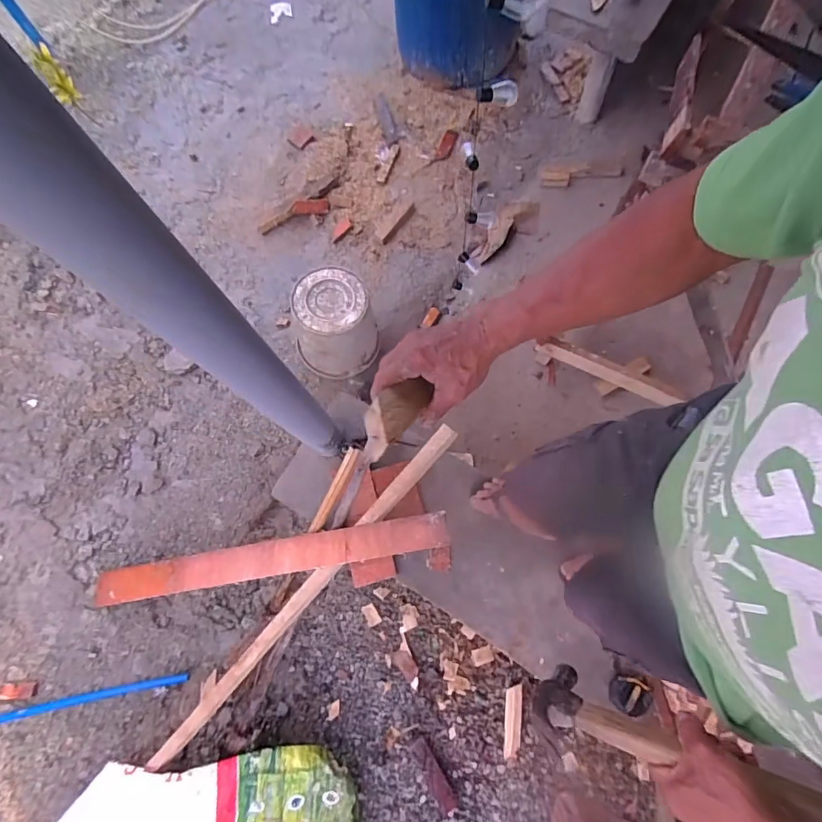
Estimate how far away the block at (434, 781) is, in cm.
137.3
